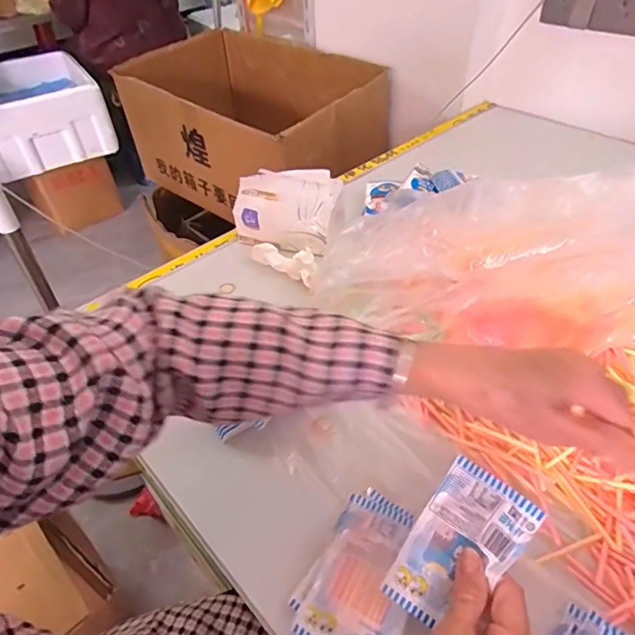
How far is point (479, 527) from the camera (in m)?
0.31
